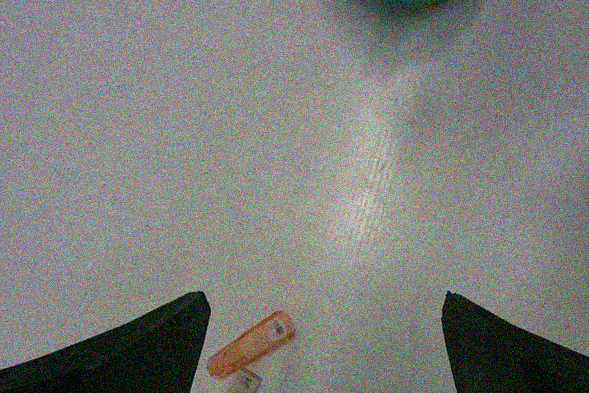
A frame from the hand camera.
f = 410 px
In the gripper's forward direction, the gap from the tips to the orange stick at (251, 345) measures 0.085 m.
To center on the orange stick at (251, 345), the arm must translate left.
